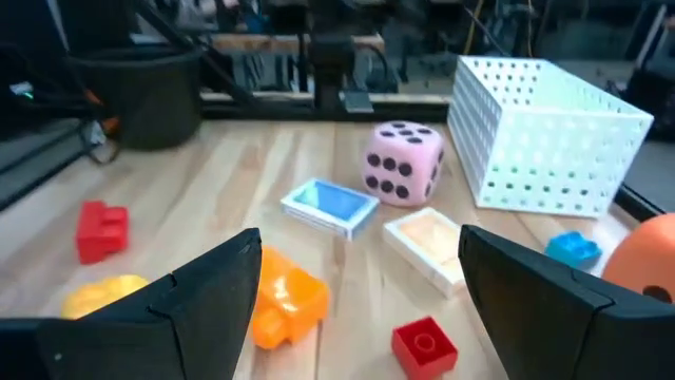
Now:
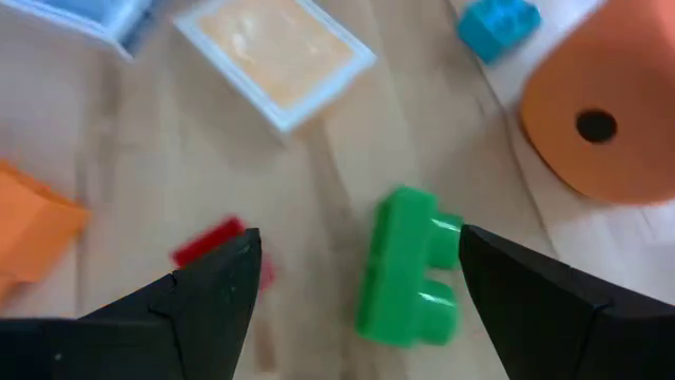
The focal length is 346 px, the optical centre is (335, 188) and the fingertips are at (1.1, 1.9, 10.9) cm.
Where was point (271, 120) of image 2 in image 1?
[446, 278]
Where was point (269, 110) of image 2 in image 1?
[443, 272]
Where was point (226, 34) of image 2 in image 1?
[414, 233]
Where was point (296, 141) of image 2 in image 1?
[454, 296]
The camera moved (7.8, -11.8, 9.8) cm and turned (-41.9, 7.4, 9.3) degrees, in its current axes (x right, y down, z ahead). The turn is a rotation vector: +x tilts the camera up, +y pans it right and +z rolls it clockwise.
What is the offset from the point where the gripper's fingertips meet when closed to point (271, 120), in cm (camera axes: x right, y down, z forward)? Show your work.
Same point in image 1: (446, 278)
Lens distortion: small
Without the rotation = (446, 278) rotated by (41.9, -7.4, -9.3) degrees = (397, -7)
Shift in y = -7 - 120 = -127 px
Pixels from centre = -7 - 188 = -195 px
Depth = (focal length * move down - pixels from centre * move ahead) / shift = (346 * (-11.8) - (-195) * 9.8) / (-127) = (-4082.8 - (-1911)) / (-127) = -2171.8 / (-127) = 17.1 cm
Right of the camera = (x - centre x) * depth / focal length = (271 - 335) * 17.1 / 346 = -3.2 cm
Down from the camera = (y - centre y) * depth / focal length = (120 - 188) * 17.1 / 346 = -3.4 cm
From the fingertips = (right, down, depth) - fingertips = (-3.2, -3.4, 17.1) - (1.1, 1.9, 10.9) = (-4.3, -5.3, 6.2) cm
Would closing now pinch that exact spot? no
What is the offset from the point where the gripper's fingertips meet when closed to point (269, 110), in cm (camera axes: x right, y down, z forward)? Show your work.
Same point in image 1: (443, 272)
Lens distortion: small
Without the rotation = (443, 272) rotated by (41.9, -7.4, -9.3) degrees = (394, -13)
Shift in x = 394 - 269 = 125 px
Pixels from centre = 394 - 335 = 59 px
Depth = (focal length * move right - pixels from centre * move ahead) / shift = (346 * 7.8 - 59 * 9.8) / 125 = (2698.8 - 578.2) / 125 = 2120.6 / 125 = 17.0 cm
Right of the camera = (x - centre x) * depth / focal length = (269 - 335) * 17.0 / 346 = -3.2 cm
Down from the camera = (y - centre y) * depth / focal length = (110 - 188) * 17.0 / 346 = -3.8 cm
From the fingertips = (right, down, depth) - fingertips = (-3.2, -3.8, 17.0) - (1.1, 1.9, 10.9) = (-4.3, -5.7, 6.1) cm
Would closing now pinch that exact spot? no
